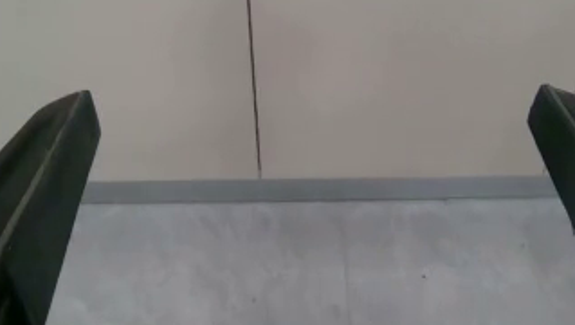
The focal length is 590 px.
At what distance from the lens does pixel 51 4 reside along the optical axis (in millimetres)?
639

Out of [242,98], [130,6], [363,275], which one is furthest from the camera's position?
[363,275]

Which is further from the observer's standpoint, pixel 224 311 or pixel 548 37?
pixel 224 311

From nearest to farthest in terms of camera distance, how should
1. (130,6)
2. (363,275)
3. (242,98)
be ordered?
(130,6), (242,98), (363,275)

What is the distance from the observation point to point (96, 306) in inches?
32.90

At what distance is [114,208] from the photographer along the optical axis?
0.952 metres

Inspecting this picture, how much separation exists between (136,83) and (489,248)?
1.874 feet

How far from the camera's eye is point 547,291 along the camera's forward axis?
848 mm

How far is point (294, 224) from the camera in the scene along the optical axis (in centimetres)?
92.9

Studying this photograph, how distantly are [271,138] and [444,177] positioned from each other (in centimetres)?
26.0

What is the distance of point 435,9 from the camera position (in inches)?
25.69

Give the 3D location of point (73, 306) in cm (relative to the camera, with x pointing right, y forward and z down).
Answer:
(-30.7, 83.5, 20.4)

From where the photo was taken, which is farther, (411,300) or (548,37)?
(411,300)

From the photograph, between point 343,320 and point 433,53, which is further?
point 343,320

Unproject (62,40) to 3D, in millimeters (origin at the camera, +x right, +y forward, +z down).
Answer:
(-266, 674, -143)

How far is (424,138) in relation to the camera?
2.613 ft

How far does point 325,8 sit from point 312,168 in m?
0.261

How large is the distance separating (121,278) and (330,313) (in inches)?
12.14

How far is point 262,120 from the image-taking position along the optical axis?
768 millimetres

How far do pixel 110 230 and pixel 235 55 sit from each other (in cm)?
39.4

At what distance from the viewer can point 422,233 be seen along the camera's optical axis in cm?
91.8

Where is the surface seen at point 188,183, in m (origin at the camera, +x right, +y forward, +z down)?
(-0.159, 0.931, 0.032)

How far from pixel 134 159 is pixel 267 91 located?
0.739ft
